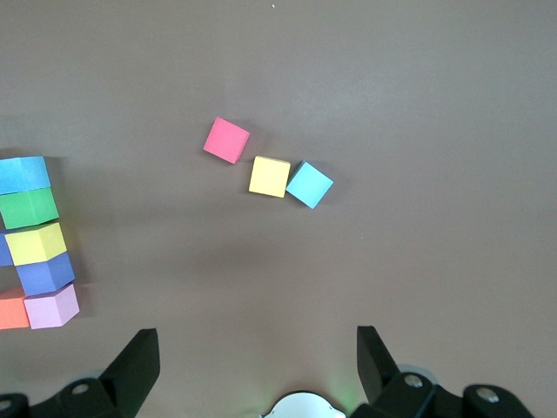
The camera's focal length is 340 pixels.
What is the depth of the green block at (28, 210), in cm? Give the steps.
Real span: about 6.1 cm
Endpoints: (25, 192), (31, 225)
Span in the image = sqrt((31 - 25)^2 + (225 - 192)^2) = 34 px
Distance = focal length * real span / span in the image = 340 * 6.1 / 34 = 61.0 cm
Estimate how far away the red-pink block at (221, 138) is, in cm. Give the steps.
Real span: about 6.1 cm
Endpoints: (210, 133), (243, 148)
Span in the image = sqrt((243 - 210)^2 + (148 - 133)^2) = 36 px
Distance = focal length * real span / span in the image = 340 * 6.1 / 36 = 57.6 cm
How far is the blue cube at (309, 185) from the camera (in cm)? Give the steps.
Real span: about 6.4 cm
Endpoints: (293, 174), (323, 195)
Span in the image = sqrt((323 - 293)^2 + (195 - 174)^2) = 37 px
Distance = focal length * real span / span in the image = 340 * 6.4 / 37 = 58.8 cm
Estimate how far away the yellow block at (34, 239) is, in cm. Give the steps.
Real span: about 6.5 cm
Endpoints: (32, 226), (39, 261)
Span in the image = sqrt((39 - 32)^2 + (261 - 226)^2) = 36 px
Distance = focal length * real span / span in the image = 340 * 6.5 / 36 = 61.4 cm
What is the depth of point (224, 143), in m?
0.57
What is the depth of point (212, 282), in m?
0.68
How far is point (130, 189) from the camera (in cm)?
64.6
